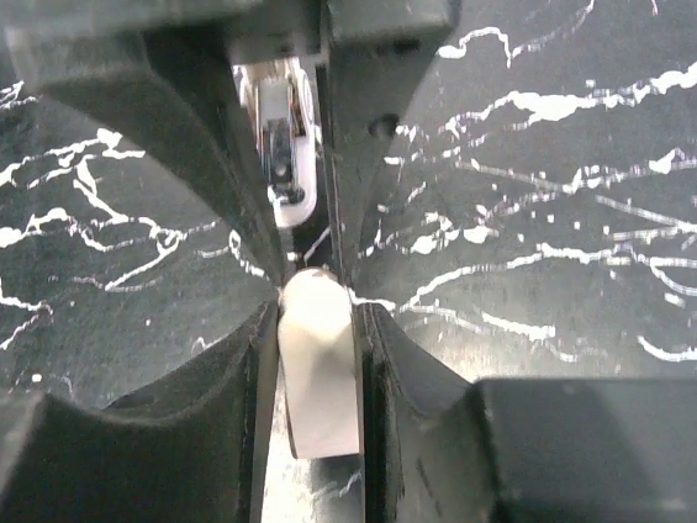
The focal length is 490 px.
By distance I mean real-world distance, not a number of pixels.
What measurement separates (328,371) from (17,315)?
0.160 metres

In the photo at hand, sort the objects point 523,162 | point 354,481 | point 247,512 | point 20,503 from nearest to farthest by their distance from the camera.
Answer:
point 20,503 → point 247,512 → point 354,481 → point 523,162

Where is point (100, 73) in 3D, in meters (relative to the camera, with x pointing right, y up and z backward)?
(-0.040, 0.030, -0.077)

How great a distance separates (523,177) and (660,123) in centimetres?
6.3

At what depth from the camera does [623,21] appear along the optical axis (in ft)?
0.722

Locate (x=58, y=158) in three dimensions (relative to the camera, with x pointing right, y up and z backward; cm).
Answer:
(-14.2, 5.0, -23.5)

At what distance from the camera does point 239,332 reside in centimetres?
11.2

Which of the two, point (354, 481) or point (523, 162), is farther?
point (523, 162)

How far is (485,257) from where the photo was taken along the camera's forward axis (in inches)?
7.74

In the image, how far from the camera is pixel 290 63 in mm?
222

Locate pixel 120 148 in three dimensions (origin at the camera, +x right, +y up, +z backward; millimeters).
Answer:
(-110, 54, -232)

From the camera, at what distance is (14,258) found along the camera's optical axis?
0.727ft

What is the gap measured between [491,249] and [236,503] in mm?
149

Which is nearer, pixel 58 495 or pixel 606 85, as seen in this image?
pixel 58 495

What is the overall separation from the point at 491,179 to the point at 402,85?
117mm

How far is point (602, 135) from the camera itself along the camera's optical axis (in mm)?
206

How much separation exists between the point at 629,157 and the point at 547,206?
0.137ft

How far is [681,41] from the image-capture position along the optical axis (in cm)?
21.4

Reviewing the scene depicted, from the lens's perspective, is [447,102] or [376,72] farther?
[447,102]

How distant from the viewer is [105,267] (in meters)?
0.215

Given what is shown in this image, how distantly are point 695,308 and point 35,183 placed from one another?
0.959 feet

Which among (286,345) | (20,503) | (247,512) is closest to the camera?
(20,503)

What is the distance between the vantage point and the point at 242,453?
0.081 metres
